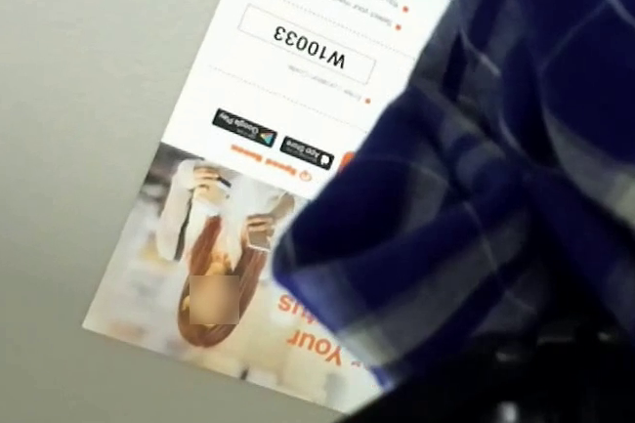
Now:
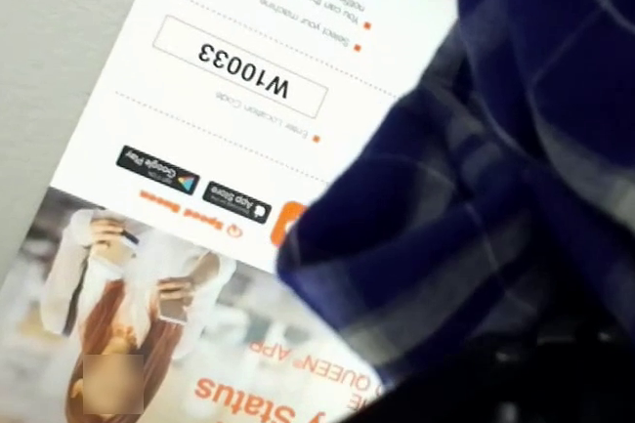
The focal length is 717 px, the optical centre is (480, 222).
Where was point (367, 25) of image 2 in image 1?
[405, 9]
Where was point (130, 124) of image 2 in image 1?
[222, 91]
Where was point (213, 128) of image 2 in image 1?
[286, 93]
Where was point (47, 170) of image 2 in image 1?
[159, 129]
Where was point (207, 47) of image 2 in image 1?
[280, 29]
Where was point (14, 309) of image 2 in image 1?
[136, 239]
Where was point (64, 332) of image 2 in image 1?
[175, 258]
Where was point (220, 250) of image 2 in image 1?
[294, 191]
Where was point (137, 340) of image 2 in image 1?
[231, 264]
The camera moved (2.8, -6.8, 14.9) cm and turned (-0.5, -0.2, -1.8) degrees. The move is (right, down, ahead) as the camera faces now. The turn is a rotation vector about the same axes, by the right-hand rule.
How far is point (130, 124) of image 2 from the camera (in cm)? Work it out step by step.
Match in image 1: (222, 91)
Lens distortion: small
Corrected for the turn = (222, 91) rotated by (0.5, 0.2, 1.8) degrees = (229, 77)
Shift in x = 229 − 130 = 99 px
Pixels from centre = 229 − 480 = -251 px
Depth = (focal length × move right − pixels from centre × move ahead) ÷ shift = (717 × 2.8 − (-251) × 14.9) ÷ 99 = (2007.6 − (-3739.9)) ÷ 99 = 5747.5 ÷ 99 = 58.1 cm
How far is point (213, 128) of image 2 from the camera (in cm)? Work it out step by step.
Match in image 1: (286, 93)
Lens distortion: small
Corrected for the turn = (286, 93) rotated by (0.5, 0.2, 1.8) degrees = (293, 81)
Shift in x = 293 − 213 = 80 px
Pixels from centre = 293 − 480 = -187 px
Depth = (focal length × move right − pixels from centre × move ahead) ÷ shift = (717 × 2.8 − (-187) × 14.9) ÷ 80 = (2007.6 − (-2786.3)) ÷ 80 = 4793.9 ÷ 80 = 59.9 cm
